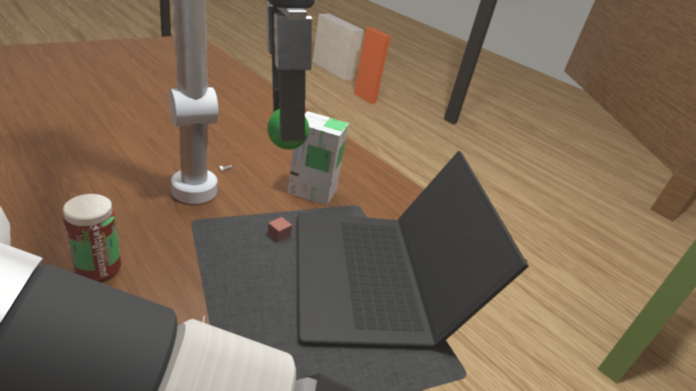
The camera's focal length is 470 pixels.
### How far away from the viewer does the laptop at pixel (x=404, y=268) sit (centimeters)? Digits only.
84.9

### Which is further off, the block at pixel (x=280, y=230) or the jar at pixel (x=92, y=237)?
block

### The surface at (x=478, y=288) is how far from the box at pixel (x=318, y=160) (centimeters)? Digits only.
41.0

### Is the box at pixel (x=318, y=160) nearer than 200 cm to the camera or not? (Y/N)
Y.

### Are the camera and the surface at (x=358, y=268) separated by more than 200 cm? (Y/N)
N.

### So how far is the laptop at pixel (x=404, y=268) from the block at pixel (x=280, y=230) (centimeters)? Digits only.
23.6

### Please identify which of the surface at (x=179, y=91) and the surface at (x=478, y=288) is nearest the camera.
surface at (x=478, y=288)

